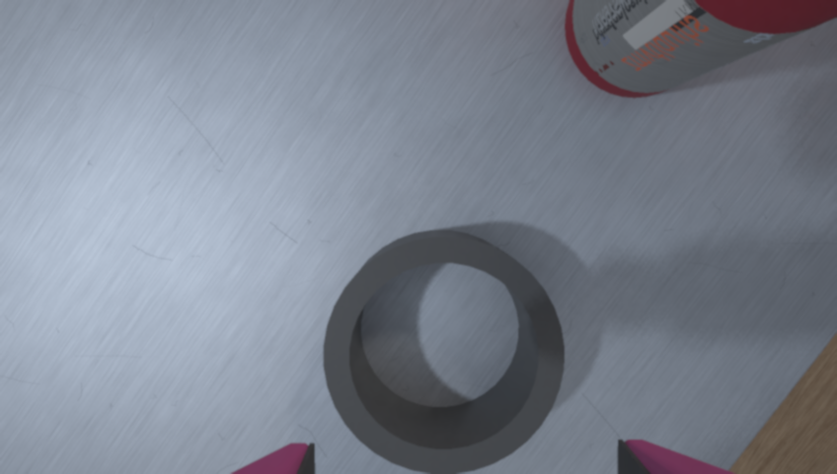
For the jaws to point directly at point column 133, row 85, the camera frame direction is up.
Right now, point column 223, row 404 is 0.192 m from the gripper tips.
Along where the gripper points, the separation between its tips and the roll of tape @ column 456, row 426 is 0.128 m.
To aim the arm at point column 266, row 45, jog it 0.082 m left and 0.129 m up.
To center on point column 133, row 85, the arm must translate left.
